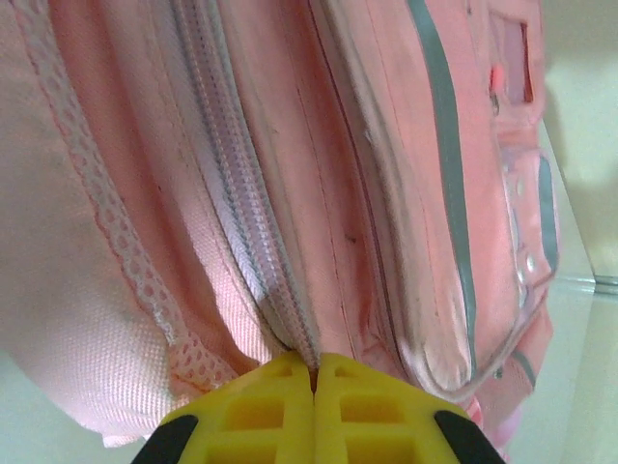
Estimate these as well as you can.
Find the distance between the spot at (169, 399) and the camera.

3.4 inches

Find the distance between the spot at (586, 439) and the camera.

24.7 inches

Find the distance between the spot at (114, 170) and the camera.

3.5 inches

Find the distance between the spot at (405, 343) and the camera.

5.2 inches

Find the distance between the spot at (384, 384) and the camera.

2.9 inches

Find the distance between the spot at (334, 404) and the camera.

2.6 inches

